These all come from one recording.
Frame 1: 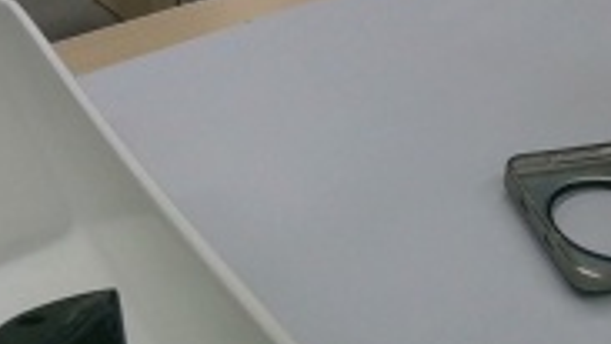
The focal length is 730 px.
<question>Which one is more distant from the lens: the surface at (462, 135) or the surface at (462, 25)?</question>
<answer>surface at (462, 25)</answer>
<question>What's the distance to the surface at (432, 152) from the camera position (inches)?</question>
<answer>13.5</answer>
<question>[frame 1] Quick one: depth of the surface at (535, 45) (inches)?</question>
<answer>16.7</answer>
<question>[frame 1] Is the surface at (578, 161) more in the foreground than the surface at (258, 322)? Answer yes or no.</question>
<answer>no</answer>
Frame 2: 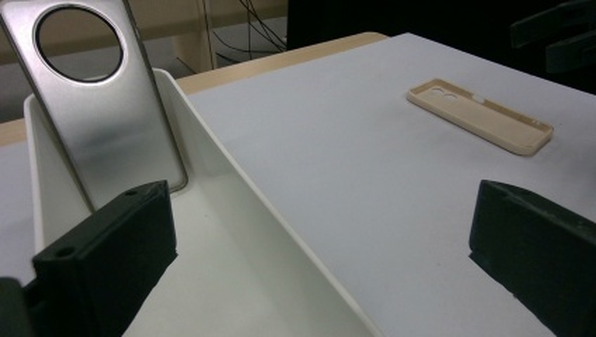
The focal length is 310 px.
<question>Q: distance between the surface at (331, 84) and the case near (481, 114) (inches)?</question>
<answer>8.2</answer>
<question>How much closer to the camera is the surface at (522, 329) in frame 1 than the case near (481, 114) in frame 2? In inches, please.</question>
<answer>6.1</answer>
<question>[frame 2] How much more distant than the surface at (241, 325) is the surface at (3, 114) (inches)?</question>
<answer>55.1</answer>
